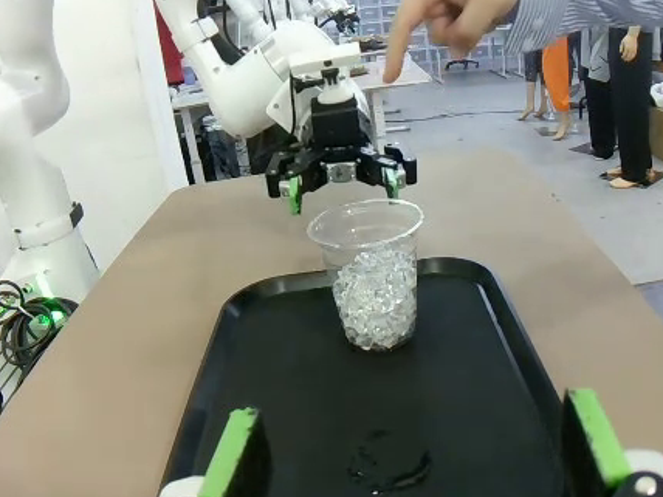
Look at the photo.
Hey, which is nearer the camera, point [174, 152] or point [112, 477]? -> point [112, 477]
Where in the image do you see the cup, and how far from the camera (in centimeters)? If something is missing from the image, reply "null". -> [371, 274], 40 centimetres
